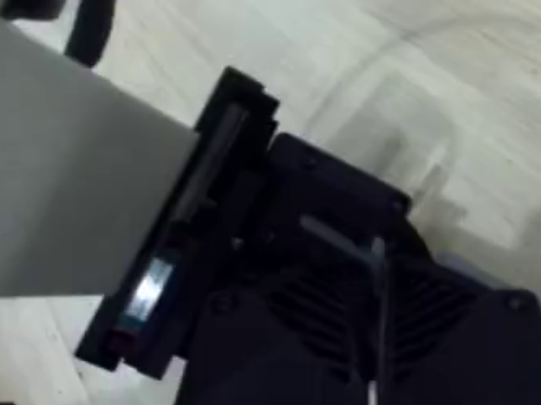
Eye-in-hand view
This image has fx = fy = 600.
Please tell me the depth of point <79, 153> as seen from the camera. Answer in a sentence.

Looking through the camera, point <79, 153> is about 144 millimetres away.

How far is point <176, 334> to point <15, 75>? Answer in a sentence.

Taking depth into account, point <176, 334> and point <15, 75> are 101 millimetres apart.

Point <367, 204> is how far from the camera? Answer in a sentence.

Point <367, 204> lies at roughly 207 millimetres from the camera.

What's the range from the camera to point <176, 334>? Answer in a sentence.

The camera sees point <176, 334> at a depth of 193 millimetres.

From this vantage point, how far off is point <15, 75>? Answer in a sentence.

Point <15, 75> is at a depth of 117 millimetres.

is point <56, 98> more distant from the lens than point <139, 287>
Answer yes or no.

no

